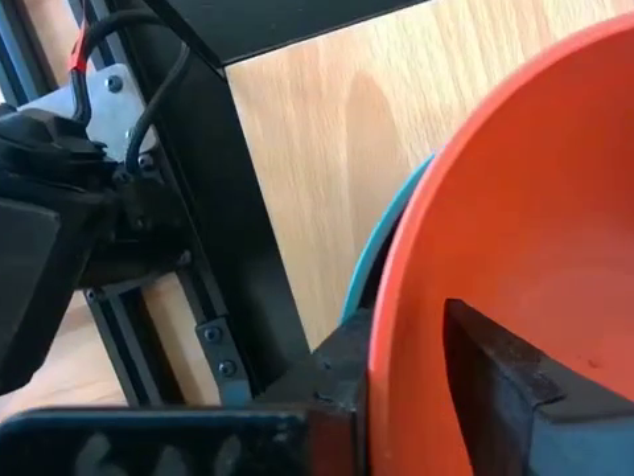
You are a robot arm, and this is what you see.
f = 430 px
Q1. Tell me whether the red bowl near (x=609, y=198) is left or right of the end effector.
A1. right

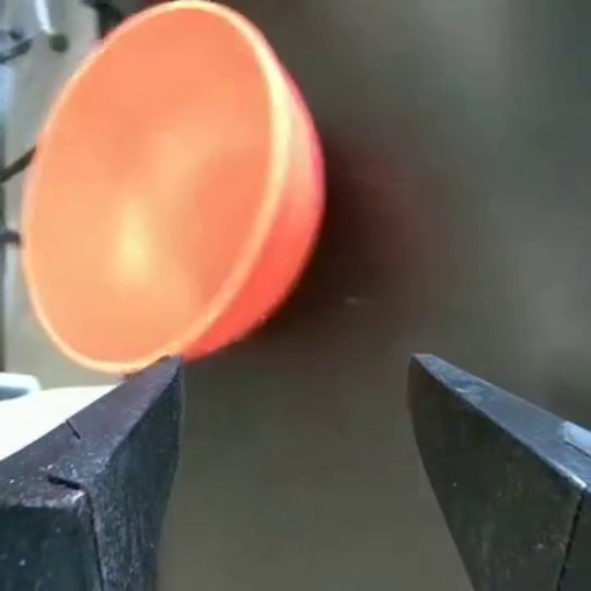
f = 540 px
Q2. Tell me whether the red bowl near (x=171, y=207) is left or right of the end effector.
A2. left

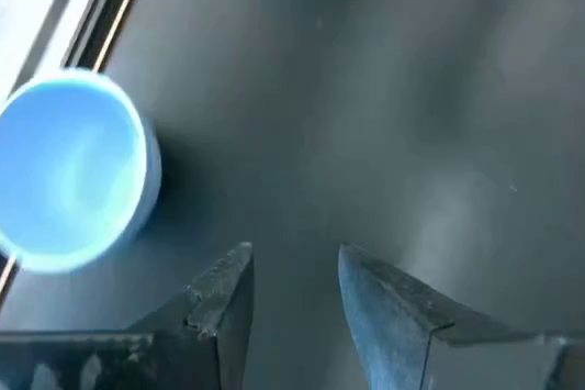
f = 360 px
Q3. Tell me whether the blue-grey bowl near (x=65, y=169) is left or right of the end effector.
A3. left

